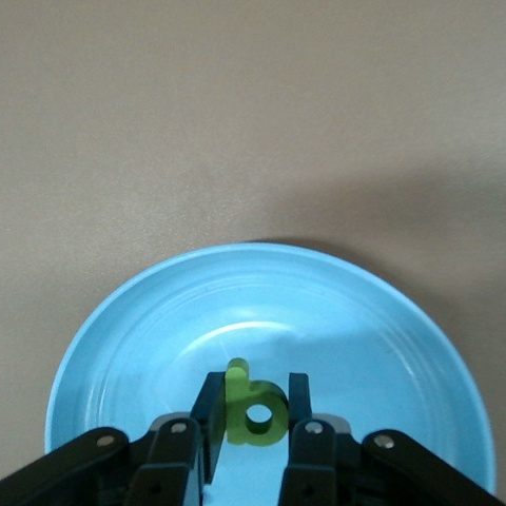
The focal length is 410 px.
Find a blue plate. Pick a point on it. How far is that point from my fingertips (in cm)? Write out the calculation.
Where the fingertips would meet: pixel (256, 412), depth ≈ 16.4 cm
Blue plate: pixel (286, 308), depth ≈ 19.2 cm
Forward = object depth − fingertip depth = 19.2 − 16.4 = 2.8 cm
Right of the fingertips ≈ 1.2 cm
Down from the fingertips ≈ -3.8 cm
Distance = √(forward² + right² + down²) = √(2.8² + 1.2² + (-3.8)²) = 4.9 cm
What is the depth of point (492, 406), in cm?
19.1
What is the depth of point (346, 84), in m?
0.185
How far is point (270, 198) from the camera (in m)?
0.194
